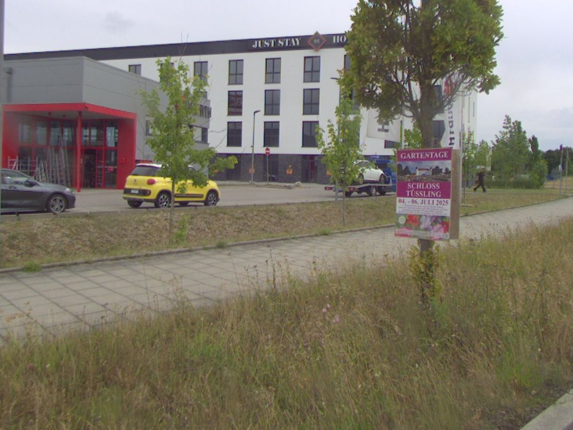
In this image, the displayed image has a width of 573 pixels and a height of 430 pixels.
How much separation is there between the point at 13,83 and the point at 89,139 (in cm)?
519

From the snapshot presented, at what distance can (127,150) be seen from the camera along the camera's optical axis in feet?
98.0

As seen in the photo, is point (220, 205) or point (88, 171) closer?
point (220, 205)

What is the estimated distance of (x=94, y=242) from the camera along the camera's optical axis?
14.6 meters

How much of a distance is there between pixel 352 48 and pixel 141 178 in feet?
47.2

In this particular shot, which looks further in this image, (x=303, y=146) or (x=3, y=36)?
(x=303, y=146)

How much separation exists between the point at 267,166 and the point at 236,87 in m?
8.67

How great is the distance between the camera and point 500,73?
201 inches

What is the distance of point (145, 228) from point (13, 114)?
16006 millimetres

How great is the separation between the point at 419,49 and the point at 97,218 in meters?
13.1

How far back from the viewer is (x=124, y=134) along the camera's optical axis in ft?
97.8

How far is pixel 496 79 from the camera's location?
5140 millimetres

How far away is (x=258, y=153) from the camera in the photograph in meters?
54.7

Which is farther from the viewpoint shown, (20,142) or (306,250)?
(20,142)

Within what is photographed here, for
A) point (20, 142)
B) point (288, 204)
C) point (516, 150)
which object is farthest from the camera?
point (516, 150)

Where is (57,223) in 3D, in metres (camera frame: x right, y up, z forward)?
(-6.56, -0.24, 14.79)

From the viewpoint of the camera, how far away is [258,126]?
54.5 meters

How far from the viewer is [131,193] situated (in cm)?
1874

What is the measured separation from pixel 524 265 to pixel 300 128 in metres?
46.3

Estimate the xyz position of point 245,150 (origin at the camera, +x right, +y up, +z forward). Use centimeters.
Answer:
(-439, 644, 5505)

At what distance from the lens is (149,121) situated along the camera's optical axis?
13317 millimetres

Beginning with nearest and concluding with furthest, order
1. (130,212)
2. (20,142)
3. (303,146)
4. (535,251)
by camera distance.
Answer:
(535,251) → (130,212) → (20,142) → (303,146)

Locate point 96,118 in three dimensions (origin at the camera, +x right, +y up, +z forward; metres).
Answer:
(-11.26, 5.46, 30.33)
